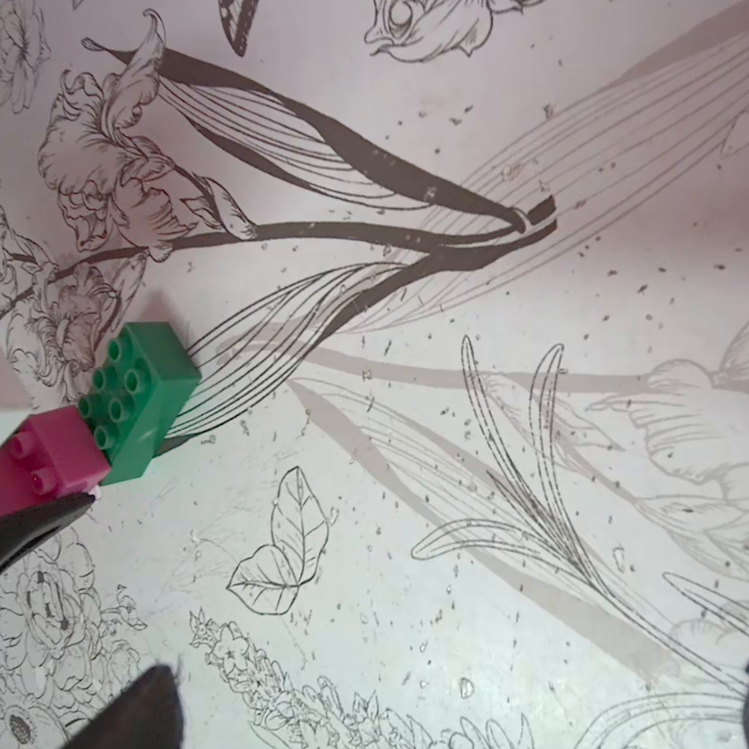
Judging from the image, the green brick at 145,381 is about 5 centimetres long.
